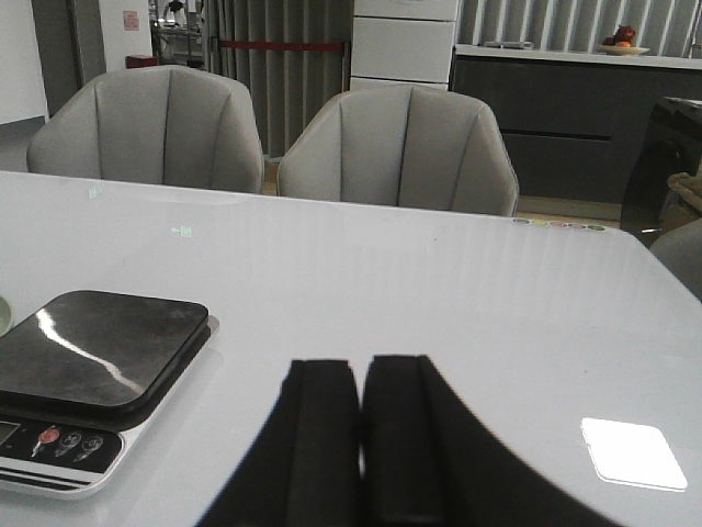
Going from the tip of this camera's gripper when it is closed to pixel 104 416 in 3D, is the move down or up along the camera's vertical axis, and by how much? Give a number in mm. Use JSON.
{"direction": "down", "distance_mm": 73}

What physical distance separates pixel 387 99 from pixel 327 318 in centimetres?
76.0

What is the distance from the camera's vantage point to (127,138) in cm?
120.3

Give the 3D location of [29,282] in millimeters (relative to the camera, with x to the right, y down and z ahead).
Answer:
(-337, 34, 577)

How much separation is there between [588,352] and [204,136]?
3.039 ft

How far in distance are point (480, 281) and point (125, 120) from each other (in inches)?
35.98

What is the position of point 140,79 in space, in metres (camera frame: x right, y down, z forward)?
(-0.461, -0.381, 1.214)

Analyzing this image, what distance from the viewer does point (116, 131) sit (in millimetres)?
1195

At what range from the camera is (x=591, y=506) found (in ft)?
1.117

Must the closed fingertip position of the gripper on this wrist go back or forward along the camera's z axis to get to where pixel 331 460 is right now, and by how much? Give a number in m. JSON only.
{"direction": "back", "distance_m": 0.037}

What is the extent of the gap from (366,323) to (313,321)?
5.3cm

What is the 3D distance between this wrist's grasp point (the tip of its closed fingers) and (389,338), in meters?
0.397

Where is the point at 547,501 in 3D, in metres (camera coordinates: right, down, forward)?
(0.025, 0.032, 0.069)

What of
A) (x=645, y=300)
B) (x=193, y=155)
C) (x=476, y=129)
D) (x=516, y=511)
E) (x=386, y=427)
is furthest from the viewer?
(x=193, y=155)

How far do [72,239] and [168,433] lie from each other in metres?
0.413

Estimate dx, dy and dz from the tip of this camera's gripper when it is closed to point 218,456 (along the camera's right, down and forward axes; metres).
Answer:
(-0.088, 0.104, 0.242)

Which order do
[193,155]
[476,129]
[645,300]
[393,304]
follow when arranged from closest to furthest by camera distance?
[393,304]
[645,300]
[476,129]
[193,155]

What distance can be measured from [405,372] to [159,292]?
51.3 cm

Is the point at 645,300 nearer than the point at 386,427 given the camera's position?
No

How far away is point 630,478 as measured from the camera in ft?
1.195

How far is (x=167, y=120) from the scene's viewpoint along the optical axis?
1.222m

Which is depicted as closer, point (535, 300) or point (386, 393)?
point (386, 393)

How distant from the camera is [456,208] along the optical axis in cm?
110.6

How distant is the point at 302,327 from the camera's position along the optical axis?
51.9 cm

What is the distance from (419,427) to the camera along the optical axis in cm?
8.8

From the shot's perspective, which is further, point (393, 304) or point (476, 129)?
point (476, 129)

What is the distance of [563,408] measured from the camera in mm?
427
